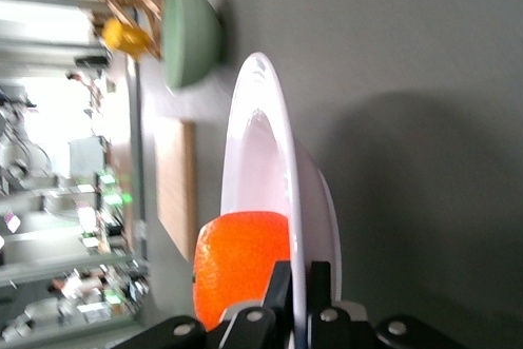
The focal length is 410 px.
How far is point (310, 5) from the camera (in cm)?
30.3
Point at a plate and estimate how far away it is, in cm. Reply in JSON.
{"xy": [271, 174], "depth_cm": 27.6}
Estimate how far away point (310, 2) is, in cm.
30.3
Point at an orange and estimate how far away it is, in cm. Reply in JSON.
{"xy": [240, 245], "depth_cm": 19.5}
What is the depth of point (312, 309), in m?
0.12
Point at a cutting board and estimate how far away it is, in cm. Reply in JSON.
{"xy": [175, 148], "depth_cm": 72.2}
